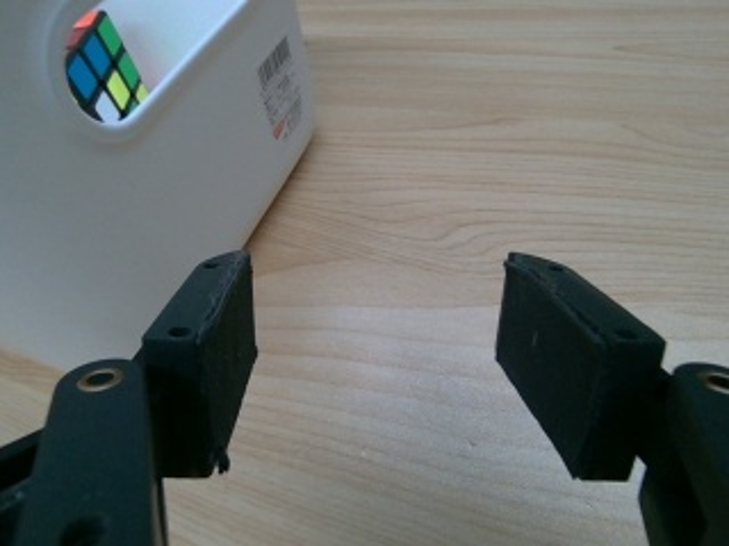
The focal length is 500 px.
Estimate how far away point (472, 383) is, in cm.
16.0
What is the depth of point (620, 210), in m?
0.191
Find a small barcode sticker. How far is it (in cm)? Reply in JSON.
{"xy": [279, 71], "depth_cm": 19.0}
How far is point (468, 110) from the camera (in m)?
0.243
